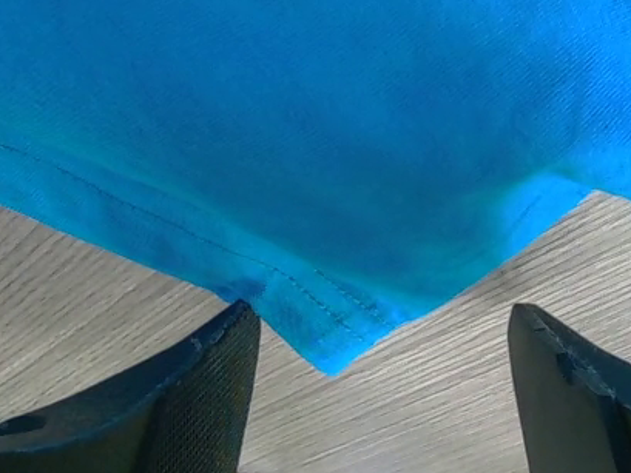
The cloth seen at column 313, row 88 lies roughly 70 millimeters from the fingertips.
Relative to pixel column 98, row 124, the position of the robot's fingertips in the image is lower.
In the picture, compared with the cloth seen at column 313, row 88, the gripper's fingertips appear lower.
